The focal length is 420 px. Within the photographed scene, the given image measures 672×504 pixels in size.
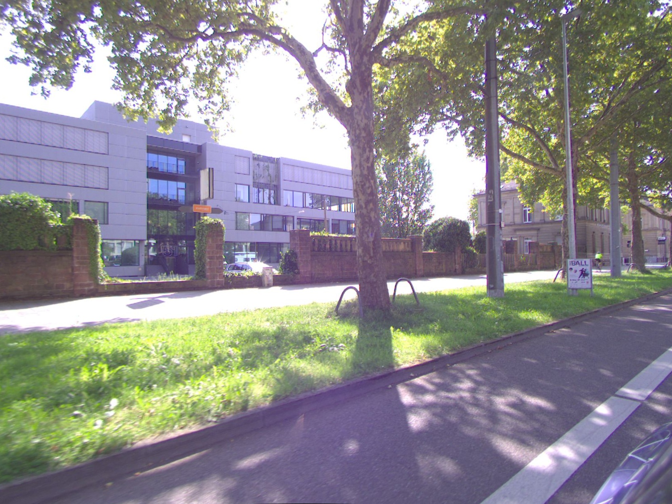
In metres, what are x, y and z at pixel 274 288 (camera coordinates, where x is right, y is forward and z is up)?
(-2.46, 16.34, -1.38)

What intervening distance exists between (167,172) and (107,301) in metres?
43.3

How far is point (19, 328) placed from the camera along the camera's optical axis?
24.7 ft

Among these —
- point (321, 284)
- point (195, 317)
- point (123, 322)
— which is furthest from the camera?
point (321, 284)

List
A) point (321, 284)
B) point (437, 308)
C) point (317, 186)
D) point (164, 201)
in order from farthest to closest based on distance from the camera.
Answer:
1. point (317, 186)
2. point (164, 201)
3. point (321, 284)
4. point (437, 308)

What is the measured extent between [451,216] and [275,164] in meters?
37.3

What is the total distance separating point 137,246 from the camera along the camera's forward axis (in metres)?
47.3

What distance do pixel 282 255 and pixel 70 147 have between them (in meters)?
35.2

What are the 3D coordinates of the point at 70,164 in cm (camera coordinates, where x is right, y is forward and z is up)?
(-2799, 4195, 893)

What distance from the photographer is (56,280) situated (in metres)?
12.5

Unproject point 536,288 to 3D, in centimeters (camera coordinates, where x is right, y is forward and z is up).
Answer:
(714, 1544, -126)

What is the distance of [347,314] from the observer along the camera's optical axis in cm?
878

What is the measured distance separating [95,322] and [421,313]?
6796mm

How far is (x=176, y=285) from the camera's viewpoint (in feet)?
49.6

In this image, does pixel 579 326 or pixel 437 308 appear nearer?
pixel 579 326

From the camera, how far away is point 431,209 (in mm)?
44215

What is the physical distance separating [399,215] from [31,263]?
3838 centimetres

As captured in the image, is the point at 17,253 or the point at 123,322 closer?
the point at 123,322

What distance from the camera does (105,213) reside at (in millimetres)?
44380

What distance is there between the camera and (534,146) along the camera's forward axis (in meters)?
28.7

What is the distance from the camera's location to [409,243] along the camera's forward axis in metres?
25.9

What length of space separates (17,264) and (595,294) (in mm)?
17081

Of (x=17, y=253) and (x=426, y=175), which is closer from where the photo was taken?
(x=17, y=253)
